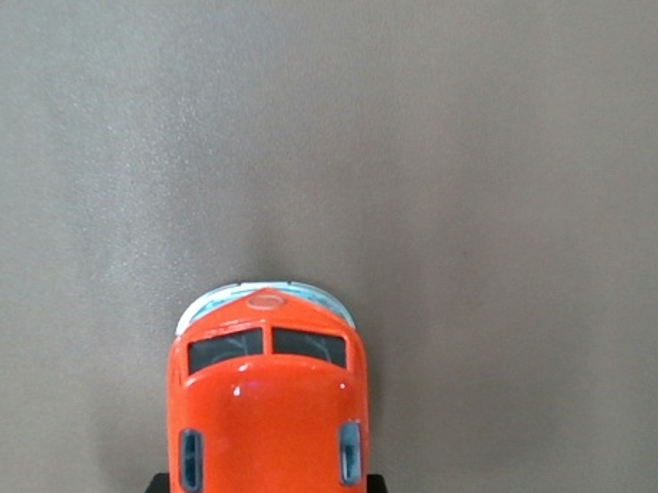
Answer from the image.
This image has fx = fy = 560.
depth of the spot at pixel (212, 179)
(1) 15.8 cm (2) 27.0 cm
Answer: 1
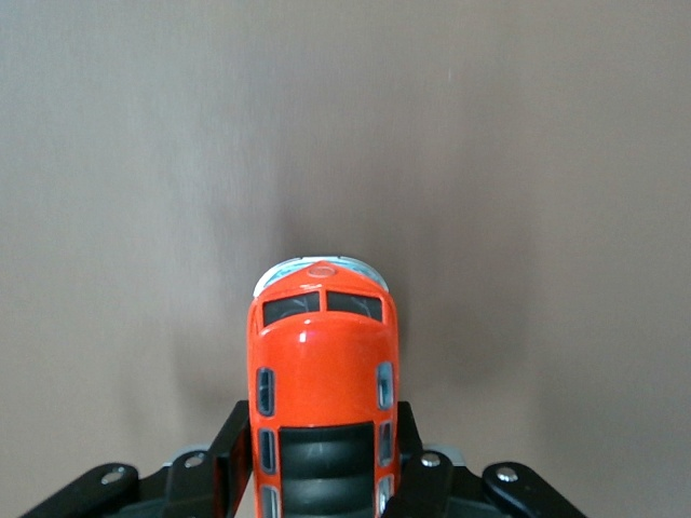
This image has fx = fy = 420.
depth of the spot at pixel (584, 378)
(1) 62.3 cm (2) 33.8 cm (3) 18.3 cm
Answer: 3
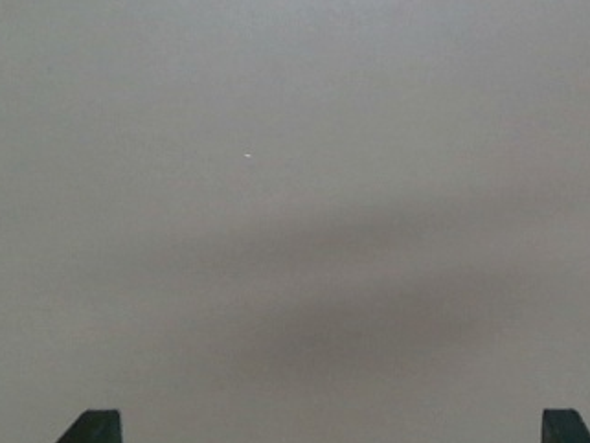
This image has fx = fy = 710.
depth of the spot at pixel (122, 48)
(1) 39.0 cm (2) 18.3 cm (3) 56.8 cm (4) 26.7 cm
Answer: 3
